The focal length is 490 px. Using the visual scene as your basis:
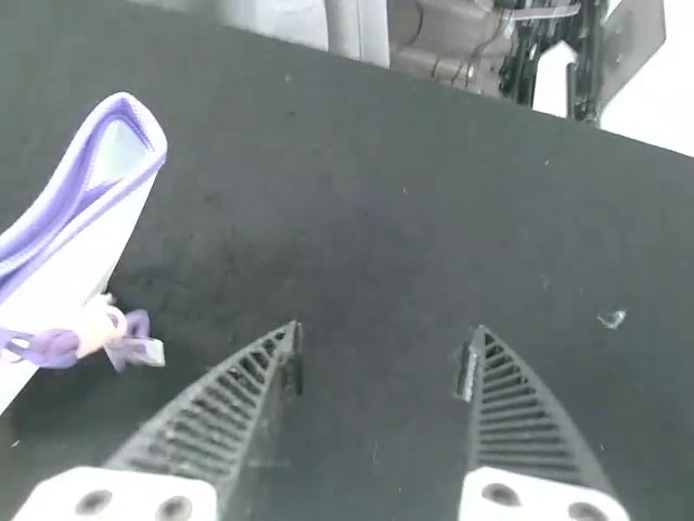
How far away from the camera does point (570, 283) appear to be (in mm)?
360

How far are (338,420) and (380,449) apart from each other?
0.032m

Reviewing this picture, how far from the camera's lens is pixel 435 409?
325mm

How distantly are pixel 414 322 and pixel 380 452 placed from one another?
8.8cm

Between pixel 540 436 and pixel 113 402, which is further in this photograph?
pixel 113 402

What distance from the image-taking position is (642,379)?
0.335 m

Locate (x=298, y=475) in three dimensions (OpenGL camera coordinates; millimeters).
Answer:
(-26, -137, -306)

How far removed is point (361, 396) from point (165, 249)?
0.175 meters

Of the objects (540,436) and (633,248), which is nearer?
(540,436)

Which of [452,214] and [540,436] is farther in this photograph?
[452,214]

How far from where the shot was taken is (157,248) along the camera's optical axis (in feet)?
1.176

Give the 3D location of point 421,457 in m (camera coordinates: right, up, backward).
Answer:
(0.052, -0.129, -0.313)

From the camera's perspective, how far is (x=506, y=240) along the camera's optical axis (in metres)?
0.372

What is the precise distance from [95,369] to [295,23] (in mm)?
435

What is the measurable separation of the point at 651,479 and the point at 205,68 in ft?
1.465

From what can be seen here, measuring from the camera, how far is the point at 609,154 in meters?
0.403

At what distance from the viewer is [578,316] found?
35.1cm

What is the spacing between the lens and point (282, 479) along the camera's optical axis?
305mm

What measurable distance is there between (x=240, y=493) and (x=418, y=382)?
26.1 cm

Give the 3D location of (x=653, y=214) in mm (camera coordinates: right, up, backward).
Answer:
(244, 32, -384)

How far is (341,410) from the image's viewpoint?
0.321 metres
